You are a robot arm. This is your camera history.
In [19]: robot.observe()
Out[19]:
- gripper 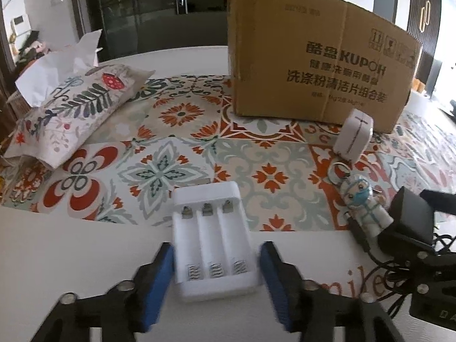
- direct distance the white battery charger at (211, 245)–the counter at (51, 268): 131 mm
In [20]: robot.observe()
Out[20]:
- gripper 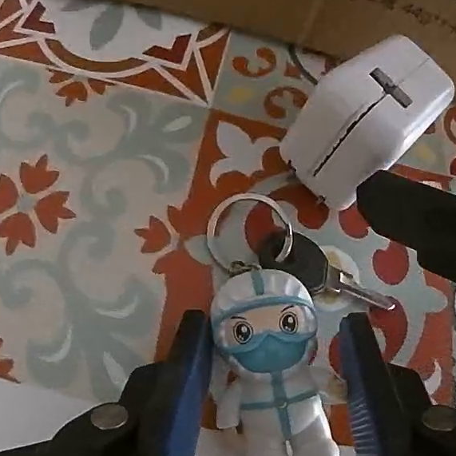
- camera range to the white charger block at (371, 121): 124 mm
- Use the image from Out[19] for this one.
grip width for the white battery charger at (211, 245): 46 mm
